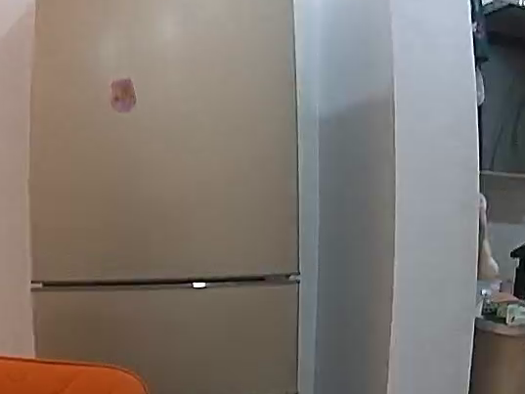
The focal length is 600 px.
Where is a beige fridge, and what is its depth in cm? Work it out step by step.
Position in the image: (164, 87)
Edge pixels: (33, 236), (297, 233)
Size in pixels = sqrt((297 - 33)^2 + (236 - 233)^2) = 264 px
Physical size: about 50.1 cm
Depth = focal length * physical size / size in pixels = 600 * 50.1 / 264 = 113.9 cm
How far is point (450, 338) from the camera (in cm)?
132.6
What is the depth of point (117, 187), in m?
1.085
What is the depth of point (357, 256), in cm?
147.2
